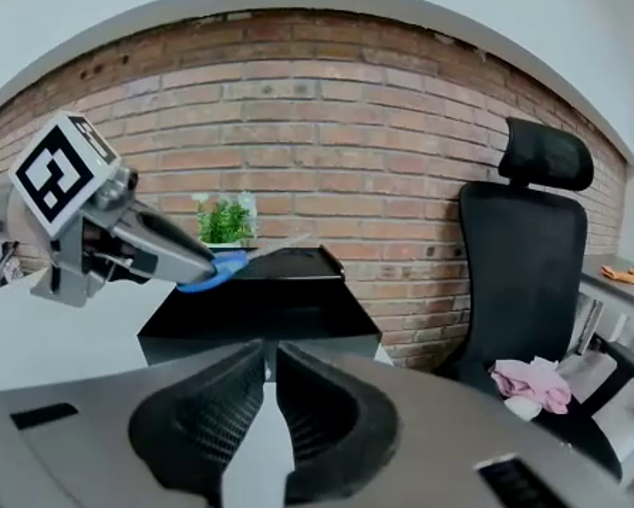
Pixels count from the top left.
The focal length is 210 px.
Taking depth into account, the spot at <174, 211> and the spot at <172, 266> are 447mm apart.
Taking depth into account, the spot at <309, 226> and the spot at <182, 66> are 587mm apart.
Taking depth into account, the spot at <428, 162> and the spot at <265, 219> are 485mm apart.
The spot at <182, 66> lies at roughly 388mm from the camera.
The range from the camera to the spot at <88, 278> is 123mm.
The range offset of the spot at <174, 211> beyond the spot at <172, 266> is 337mm.
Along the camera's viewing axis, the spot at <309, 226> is 567mm out.
